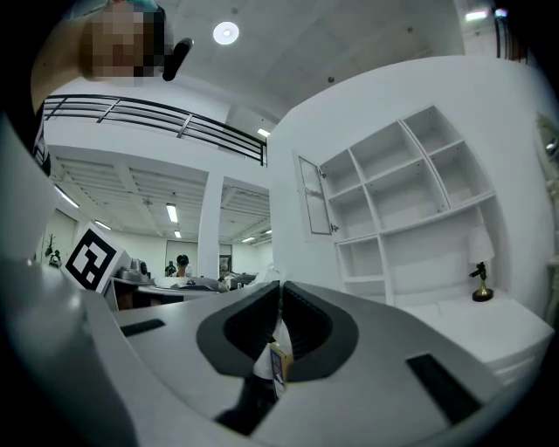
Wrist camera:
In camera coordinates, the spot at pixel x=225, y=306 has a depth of 0.06 meters.
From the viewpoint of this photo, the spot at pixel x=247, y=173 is 2.17 meters away.
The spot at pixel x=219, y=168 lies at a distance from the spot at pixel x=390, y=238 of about 2.20 meters.
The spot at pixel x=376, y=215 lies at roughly 0.70 meters from the camera.
